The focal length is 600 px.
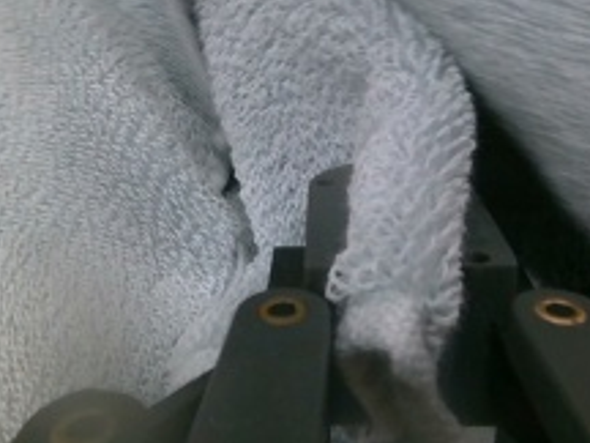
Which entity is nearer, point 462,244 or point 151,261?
point 462,244

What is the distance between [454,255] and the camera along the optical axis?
3.12 inches

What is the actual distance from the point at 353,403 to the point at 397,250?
0.069ft

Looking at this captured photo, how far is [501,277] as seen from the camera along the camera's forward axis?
78mm

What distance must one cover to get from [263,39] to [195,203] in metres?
0.039

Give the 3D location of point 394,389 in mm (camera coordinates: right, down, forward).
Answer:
(13, 21, 77)

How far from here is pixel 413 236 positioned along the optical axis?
0.080 metres

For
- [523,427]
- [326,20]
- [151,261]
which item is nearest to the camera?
[523,427]

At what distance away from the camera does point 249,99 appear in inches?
4.24

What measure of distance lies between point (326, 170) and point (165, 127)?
4.9 centimetres

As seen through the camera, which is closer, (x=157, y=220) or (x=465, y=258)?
(x=465, y=258)

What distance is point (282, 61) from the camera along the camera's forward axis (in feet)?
0.336

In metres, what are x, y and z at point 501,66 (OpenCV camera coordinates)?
(0.032, -0.024, 0.090)

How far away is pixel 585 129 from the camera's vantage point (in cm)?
8.7

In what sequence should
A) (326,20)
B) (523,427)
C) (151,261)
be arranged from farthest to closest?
(151,261) → (326,20) → (523,427)

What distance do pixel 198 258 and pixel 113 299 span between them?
0.059 ft

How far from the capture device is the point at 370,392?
0.256ft

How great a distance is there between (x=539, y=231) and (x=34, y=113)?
11.2cm

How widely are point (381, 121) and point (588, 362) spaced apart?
1.74 inches

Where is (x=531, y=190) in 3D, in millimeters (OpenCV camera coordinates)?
(40, -5, 97)

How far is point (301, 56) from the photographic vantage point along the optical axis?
0.328 ft

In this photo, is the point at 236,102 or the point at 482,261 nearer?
the point at 482,261

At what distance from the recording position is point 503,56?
0.291 ft
